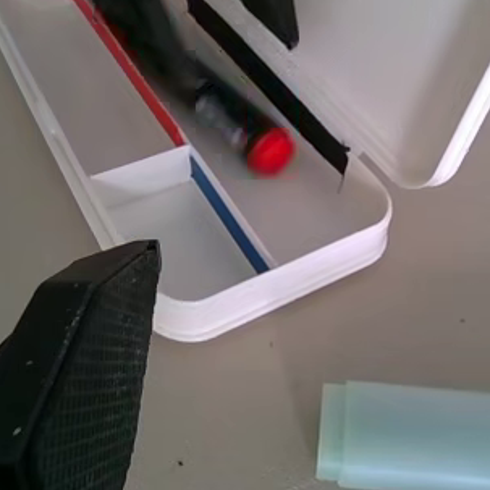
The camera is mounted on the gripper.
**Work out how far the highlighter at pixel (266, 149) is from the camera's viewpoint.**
21.4 centimeters.

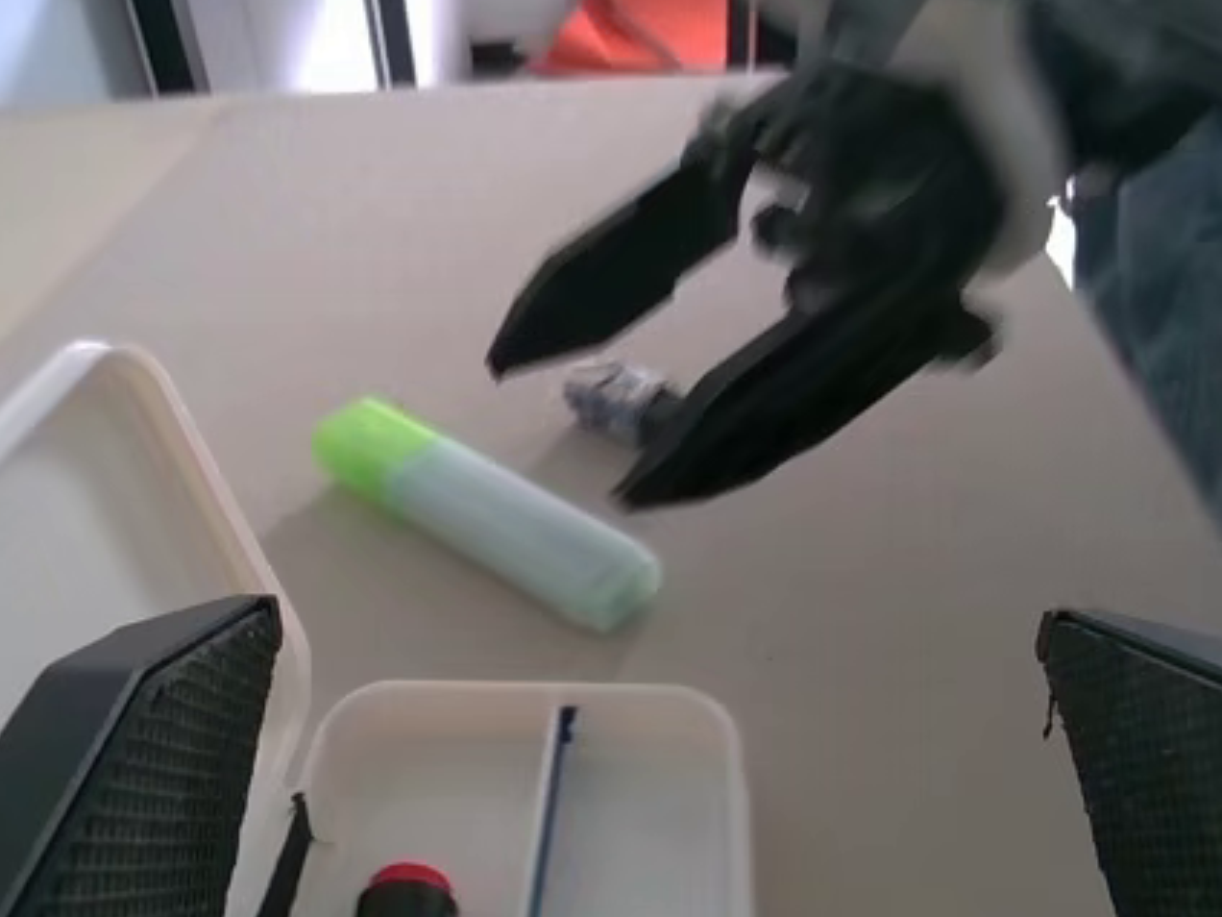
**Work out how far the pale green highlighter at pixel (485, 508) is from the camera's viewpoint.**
28.7 centimeters.

